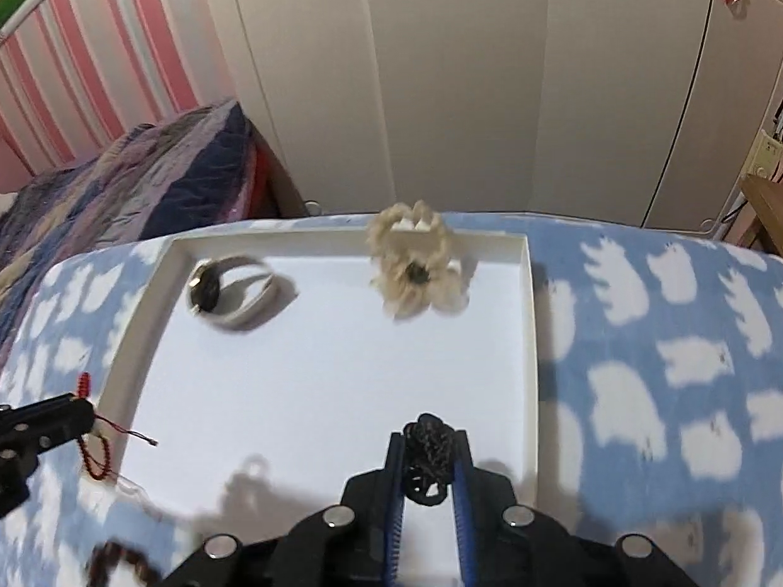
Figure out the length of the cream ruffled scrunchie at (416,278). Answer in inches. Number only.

3.2

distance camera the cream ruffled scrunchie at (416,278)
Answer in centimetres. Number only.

28.9

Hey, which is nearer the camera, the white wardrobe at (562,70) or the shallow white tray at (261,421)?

shallow white tray

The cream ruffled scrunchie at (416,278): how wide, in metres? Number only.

0.055

